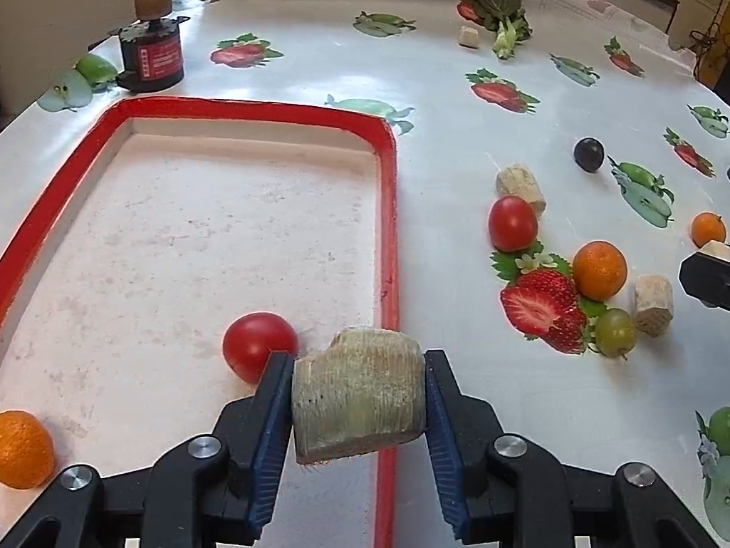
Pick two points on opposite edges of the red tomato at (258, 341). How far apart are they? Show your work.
Real size ~ 3.2 cm
Edges: (228, 366), (286, 320)
Apparent size = sqrt((286 - 228)**2 + (366 - 320)**2) = 74 px
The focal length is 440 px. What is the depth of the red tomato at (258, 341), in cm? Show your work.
Depth = focal length * real size / apparent size = 440 * 3.2 / 74 = 19.0 cm
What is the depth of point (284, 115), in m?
0.29
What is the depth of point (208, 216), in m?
0.25
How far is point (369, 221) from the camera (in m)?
0.27
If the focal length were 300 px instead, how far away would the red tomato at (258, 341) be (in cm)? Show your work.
Depth = focal length * real size / apparent size = 300 * 3.2 / 74 = 13.0 cm
